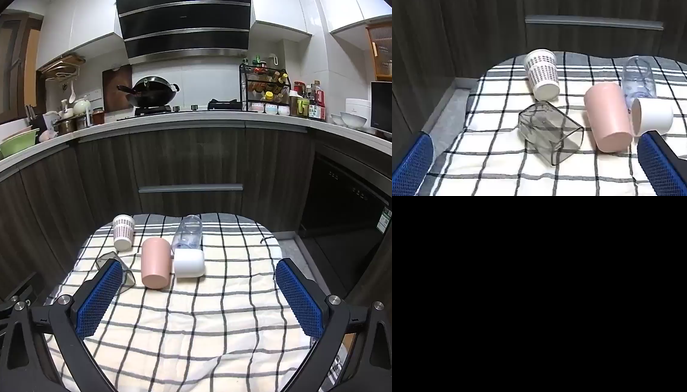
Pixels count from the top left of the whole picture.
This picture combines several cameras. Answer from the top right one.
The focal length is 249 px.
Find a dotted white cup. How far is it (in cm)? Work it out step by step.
Pixel: (542, 73)
Edge pixels: (526, 77), (557, 73)
Size in the image = √((557 − 526)² + (77 − 73)²) = 31 px
Actual size ≈ 6.3 cm
Distance from the camera = focal length × actual size ÷ size in the image = 249 × 6.3 ÷ 31 = 50.6 cm
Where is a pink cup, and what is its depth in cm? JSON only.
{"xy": [608, 117], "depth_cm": 36.9}
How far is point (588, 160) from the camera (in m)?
0.369
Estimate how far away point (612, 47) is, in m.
1.031
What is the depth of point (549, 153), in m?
0.375
